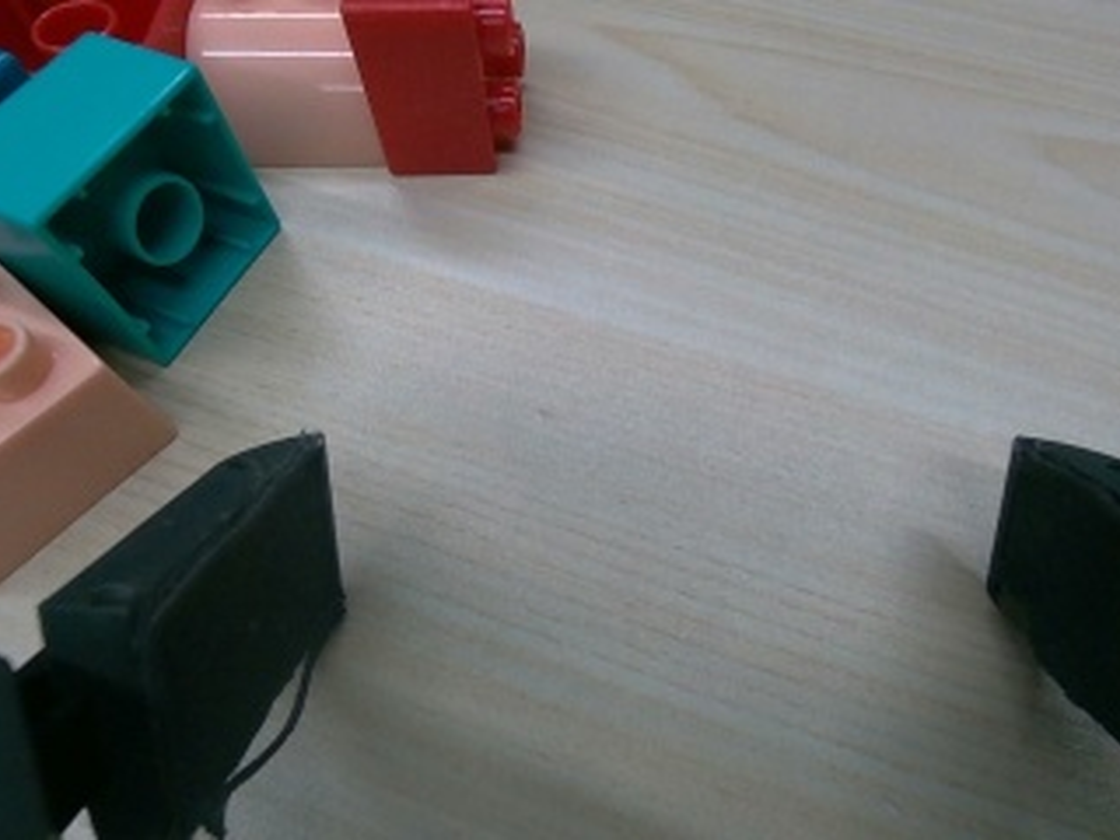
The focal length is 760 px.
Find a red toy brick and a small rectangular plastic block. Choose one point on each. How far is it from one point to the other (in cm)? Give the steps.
Red toy brick: pixel (442, 47), depth ≈ 11.4 cm
Small rectangular plastic block: pixel (96, 183), depth ≈ 9.9 cm
Offset in the image plane ≈ 4.9 cm
Depth offset = 11.4 - 9.9 = 1.5 cm
Straight-line distance = sqrt(offset in the image plane^2 + depth offset^2) = sqrt(4.9^2 + 1.5^2) = 5.1 cm
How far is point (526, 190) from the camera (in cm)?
13.5
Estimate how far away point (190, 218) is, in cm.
11.4
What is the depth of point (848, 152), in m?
0.139
